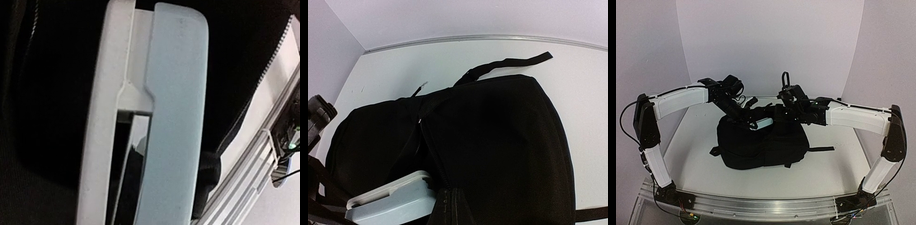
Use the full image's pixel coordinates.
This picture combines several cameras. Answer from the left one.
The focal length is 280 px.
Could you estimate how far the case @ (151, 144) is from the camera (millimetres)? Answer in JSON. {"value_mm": 82}
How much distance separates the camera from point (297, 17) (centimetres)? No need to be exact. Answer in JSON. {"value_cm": 9}
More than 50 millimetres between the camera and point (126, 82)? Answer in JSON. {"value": true}
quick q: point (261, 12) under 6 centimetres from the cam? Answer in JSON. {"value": false}
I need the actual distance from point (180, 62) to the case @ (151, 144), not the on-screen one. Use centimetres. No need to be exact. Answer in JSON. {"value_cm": 3}
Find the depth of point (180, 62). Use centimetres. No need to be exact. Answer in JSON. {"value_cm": 9}
